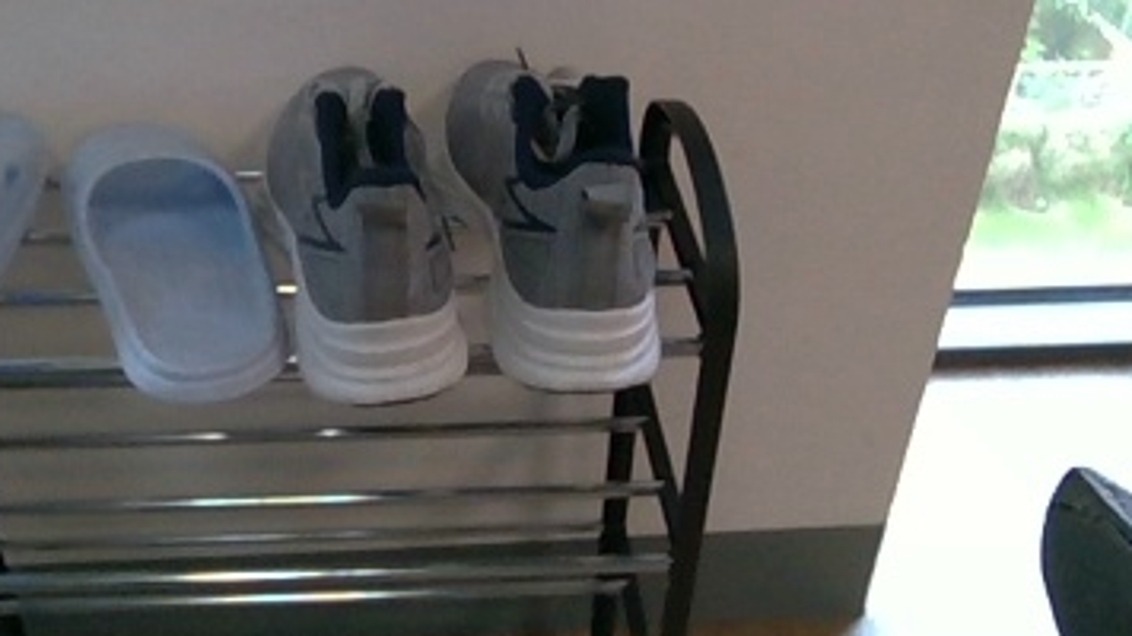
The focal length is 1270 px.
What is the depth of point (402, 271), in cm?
55.8
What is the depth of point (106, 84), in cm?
67.8
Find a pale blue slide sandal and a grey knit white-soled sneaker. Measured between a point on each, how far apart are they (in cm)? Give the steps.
Pale blue slide sandal: pixel (173, 297), depth ≈ 58.7 cm
Grey knit white-soled sneaker: pixel (376, 313), depth ≈ 56.4 cm
Offset across the image ≈ 9.5 cm
Depth offset = 58.7 - 56.4 = 2.3 cm
Distance = √(offset across the image² + depth offset²) = √(9.5² + 2.3²) = 9.8 cm
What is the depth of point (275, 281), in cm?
61.7
